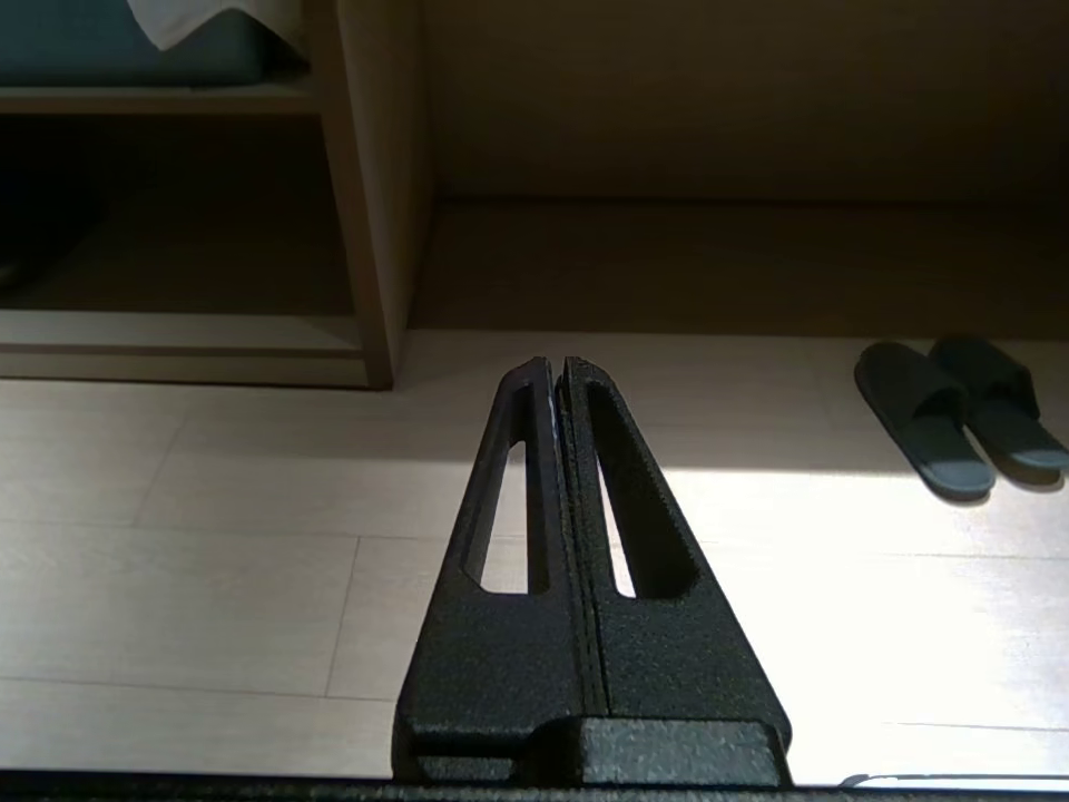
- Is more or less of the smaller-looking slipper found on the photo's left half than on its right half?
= less
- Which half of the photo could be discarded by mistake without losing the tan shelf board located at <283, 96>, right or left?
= right
